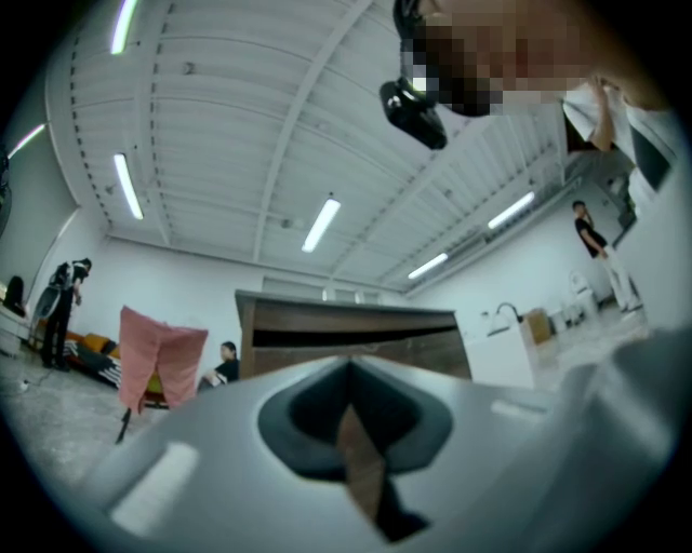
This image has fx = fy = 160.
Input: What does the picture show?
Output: A fisheye view from a gripper shows a large white room with a wooden piece of furniture, a pink cloth-like object, and several people around.
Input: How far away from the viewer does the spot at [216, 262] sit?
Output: About 9.4 ft from the camera.
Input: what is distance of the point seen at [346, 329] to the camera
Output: That's 1.1 ft.
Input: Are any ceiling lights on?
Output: Yes, several are lit.
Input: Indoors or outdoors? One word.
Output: Indoors
